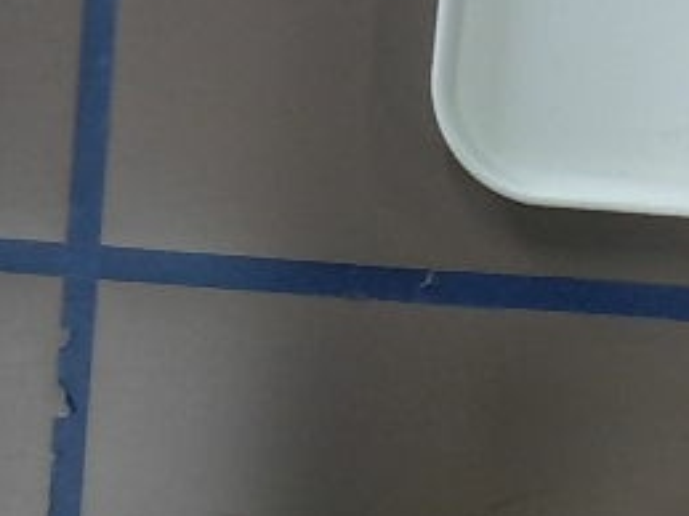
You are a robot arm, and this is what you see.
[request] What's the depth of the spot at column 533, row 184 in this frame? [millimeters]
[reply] 352 mm.
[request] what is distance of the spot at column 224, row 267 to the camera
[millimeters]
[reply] 360 mm.
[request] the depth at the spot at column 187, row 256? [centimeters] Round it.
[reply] 36 cm.
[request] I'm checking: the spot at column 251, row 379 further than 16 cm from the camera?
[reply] Yes.
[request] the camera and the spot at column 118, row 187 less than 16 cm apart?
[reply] No.
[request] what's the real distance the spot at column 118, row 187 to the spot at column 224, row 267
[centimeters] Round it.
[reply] 4 cm.
